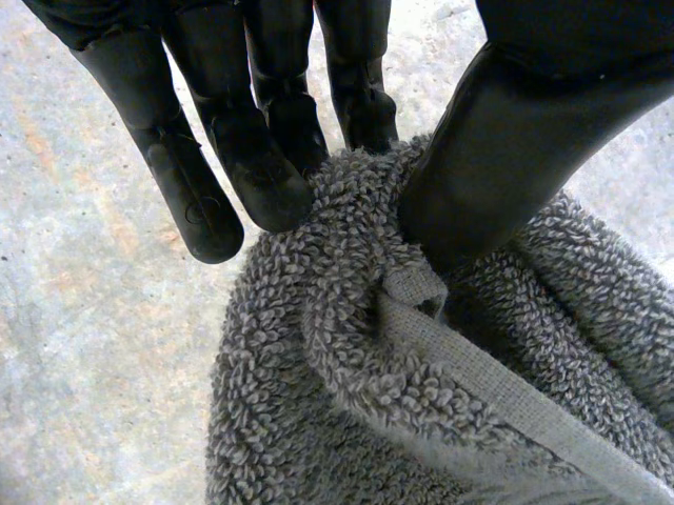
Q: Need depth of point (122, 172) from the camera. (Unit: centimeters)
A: 56.0 centimeters.
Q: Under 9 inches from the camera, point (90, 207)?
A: no
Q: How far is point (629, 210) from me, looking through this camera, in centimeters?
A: 75.1 centimeters or so.
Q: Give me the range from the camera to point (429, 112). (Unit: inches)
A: Maybe 26.4 inches.
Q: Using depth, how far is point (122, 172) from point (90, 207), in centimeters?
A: I get 6.4 centimeters.
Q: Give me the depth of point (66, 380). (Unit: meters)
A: Somewhere near 0.533 meters.
